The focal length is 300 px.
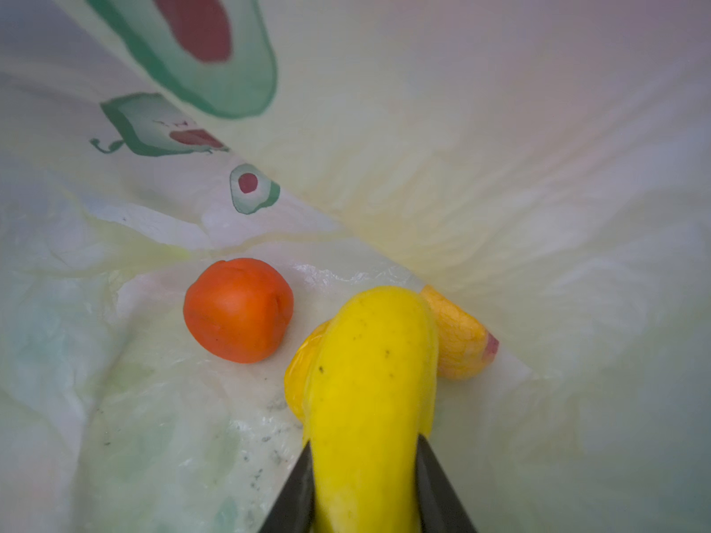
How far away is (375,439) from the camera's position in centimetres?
7.4

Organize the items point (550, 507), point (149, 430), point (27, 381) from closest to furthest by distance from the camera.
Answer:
point (550, 507), point (149, 430), point (27, 381)

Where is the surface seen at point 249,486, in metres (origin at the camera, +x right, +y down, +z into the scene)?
(-0.065, 0.126, 0.179)

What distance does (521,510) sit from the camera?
163 mm

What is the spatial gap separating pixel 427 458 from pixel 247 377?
181 millimetres

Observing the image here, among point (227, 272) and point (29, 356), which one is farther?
point (29, 356)

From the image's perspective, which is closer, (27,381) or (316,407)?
(316,407)

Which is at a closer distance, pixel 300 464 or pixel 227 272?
pixel 300 464

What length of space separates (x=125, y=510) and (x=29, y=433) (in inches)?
3.83

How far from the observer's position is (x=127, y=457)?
7.63 inches

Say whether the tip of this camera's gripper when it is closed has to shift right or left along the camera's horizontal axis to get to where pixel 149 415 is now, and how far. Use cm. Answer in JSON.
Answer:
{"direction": "left", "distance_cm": 14.7}

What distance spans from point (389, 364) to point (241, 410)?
166 mm

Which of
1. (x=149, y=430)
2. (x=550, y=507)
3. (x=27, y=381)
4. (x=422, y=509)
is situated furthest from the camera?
(x=27, y=381)

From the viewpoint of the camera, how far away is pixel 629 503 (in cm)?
16.1

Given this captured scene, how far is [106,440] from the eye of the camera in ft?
0.660

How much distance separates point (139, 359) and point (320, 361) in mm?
221

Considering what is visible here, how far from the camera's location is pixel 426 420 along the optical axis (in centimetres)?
9.1

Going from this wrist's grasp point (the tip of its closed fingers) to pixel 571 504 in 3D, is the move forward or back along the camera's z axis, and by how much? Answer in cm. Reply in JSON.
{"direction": "forward", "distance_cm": 7.1}

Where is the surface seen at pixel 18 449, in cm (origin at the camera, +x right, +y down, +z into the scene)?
(-22.4, 11.4, 20.0)

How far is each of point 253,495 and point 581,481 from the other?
0.199 meters

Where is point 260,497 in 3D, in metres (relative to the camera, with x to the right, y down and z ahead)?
(-0.057, 0.130, 0.175)

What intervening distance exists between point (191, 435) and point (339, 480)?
0.583ft

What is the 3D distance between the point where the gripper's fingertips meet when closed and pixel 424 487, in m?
0.027

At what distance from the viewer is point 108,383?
0.229m

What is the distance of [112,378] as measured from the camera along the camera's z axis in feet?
0.757

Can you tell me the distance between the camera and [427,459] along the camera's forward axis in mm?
76

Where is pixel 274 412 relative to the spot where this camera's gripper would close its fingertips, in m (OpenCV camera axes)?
(-0.058, 0.041, 0.114)
